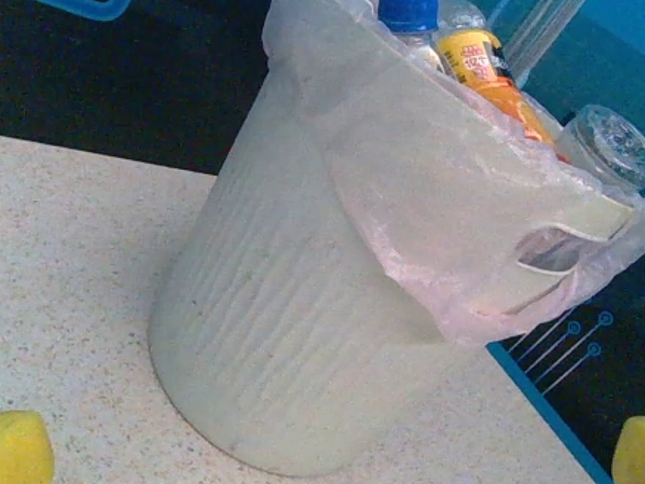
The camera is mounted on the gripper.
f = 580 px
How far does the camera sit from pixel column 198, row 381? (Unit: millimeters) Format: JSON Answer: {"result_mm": 405}
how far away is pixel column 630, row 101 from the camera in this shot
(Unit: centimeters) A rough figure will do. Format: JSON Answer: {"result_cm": 74}
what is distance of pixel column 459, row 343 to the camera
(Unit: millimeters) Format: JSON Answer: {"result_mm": 329}
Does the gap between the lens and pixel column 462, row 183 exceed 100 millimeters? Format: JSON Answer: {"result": true}
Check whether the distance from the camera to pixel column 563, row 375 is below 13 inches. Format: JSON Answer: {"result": false}
